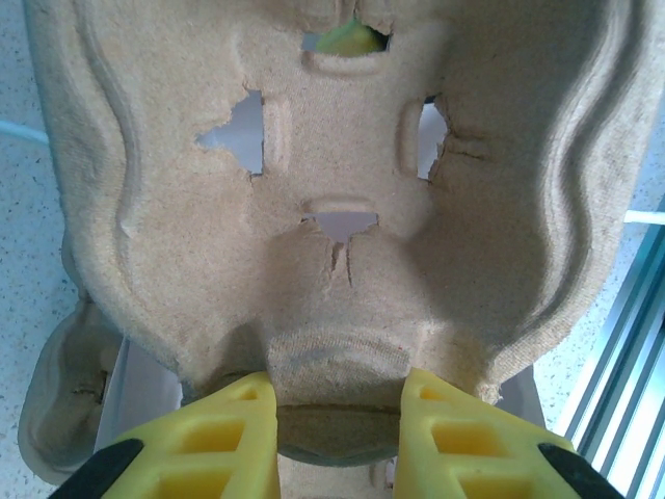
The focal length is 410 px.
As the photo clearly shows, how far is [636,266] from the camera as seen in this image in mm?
430

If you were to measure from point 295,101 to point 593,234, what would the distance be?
0.232 ft

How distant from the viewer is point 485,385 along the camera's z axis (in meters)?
0.086

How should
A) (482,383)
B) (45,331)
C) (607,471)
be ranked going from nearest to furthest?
(482,383) → (45,331) → (607,471)

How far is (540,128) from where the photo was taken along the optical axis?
0.071 metres

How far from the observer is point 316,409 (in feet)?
0.279

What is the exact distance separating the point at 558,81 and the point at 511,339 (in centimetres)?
4.9

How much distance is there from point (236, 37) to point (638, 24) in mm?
72

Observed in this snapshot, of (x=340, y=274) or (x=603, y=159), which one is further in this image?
(x=340, y=274)

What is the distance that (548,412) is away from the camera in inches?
14.70

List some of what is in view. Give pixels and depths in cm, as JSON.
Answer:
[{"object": "pulp cup carrier", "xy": [343, 209], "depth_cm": 11.2}]

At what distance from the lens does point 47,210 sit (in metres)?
0.363

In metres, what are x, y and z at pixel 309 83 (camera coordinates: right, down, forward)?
(-0.006, -0.039, 0.096)

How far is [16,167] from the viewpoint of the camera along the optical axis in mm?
370

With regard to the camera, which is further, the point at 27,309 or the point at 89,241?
the point at 27,309

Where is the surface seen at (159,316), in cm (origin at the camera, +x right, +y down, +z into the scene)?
(-3.5, 1.4, 8.2)

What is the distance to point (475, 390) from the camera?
0.287 ft

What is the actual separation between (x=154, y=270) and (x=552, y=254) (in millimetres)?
77
